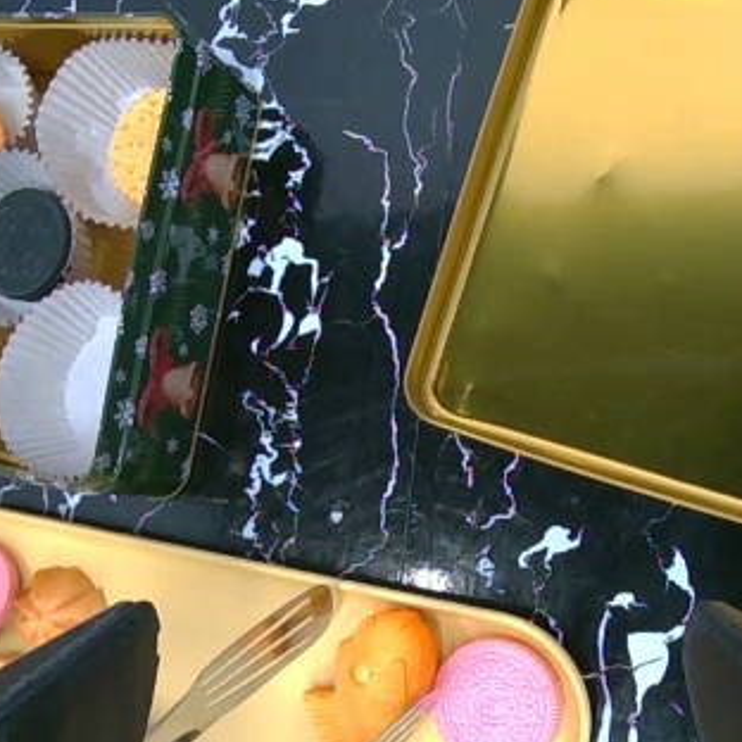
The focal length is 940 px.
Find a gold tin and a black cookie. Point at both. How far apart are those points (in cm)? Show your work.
Gold tin: pixel (193, 281), depth ≈ 34.4 cm
Black cookie: pixel (22, 239), depth ≈ 37.9 cm
Gap in the image plane ≈ 8.4 cm
Depth gap = 37.9 − 34.4 = 3.5 cm
Total distance = √(gap in the image plane² + depth gap²) = √(8.4² + 3.5²) = 9.1 cm
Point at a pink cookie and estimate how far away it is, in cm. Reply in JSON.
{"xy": [498, 702], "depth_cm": 31.0}
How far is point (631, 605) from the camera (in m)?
0.306
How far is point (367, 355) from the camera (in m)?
0.344
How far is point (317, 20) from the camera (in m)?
0.359
